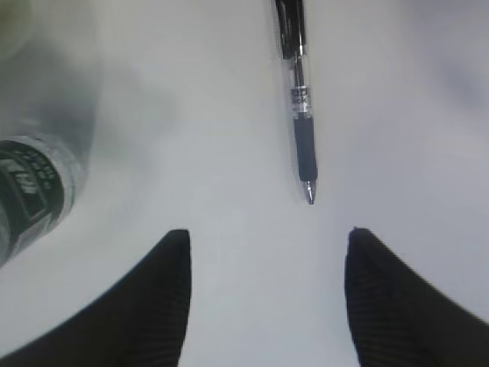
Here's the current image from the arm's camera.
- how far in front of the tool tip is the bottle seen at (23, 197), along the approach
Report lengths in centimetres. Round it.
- 8cm
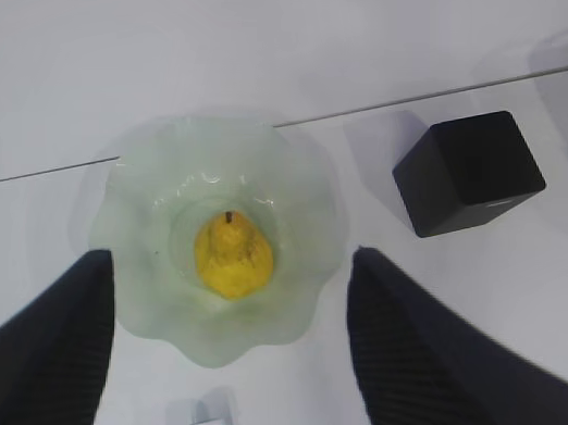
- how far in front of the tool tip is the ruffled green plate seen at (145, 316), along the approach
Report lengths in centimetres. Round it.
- 26cm
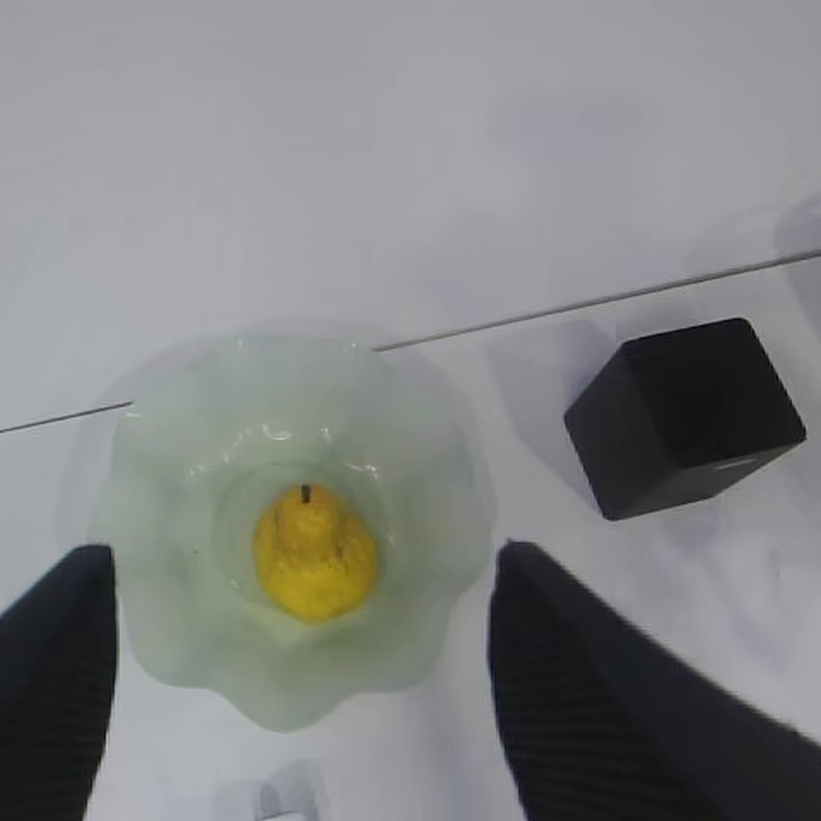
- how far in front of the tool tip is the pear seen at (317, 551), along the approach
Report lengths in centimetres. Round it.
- 28cm
